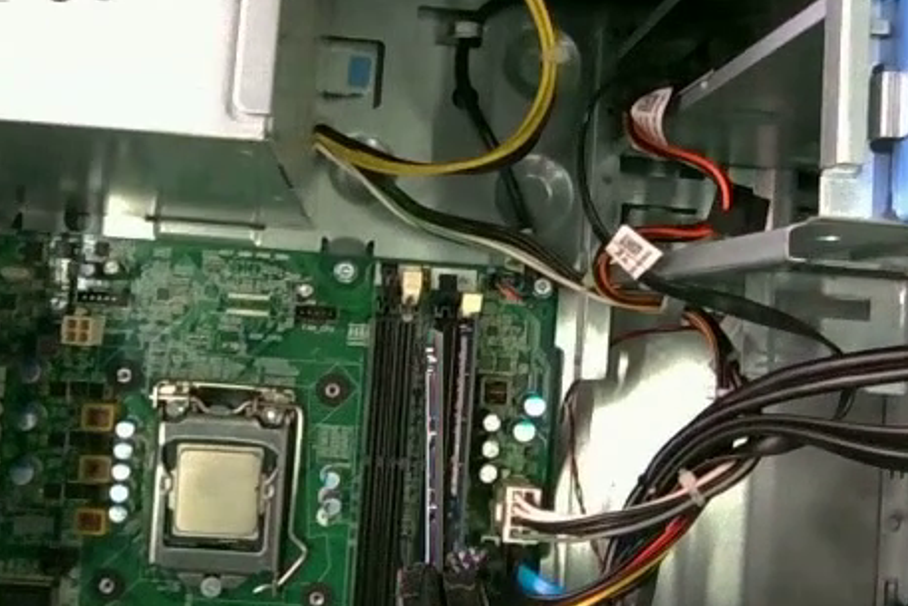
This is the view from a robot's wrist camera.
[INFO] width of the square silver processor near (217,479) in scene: 3 centimetres
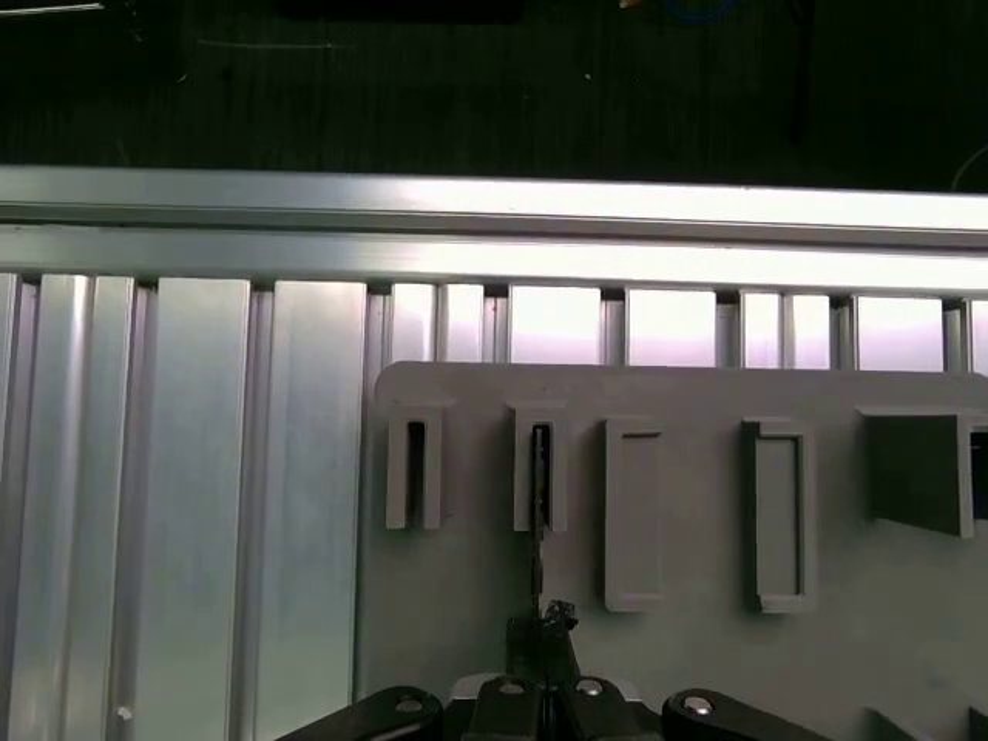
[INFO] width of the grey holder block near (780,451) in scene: 2 centimetres
